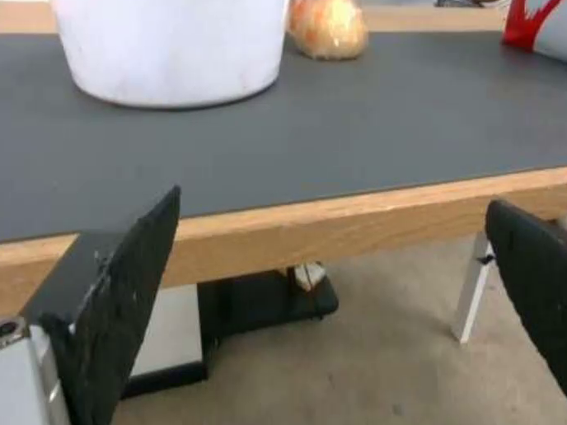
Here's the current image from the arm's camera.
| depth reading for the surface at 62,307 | 3.2 in |
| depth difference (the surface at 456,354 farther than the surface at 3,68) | 32.5 in |
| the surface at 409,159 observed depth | 11.1 in |
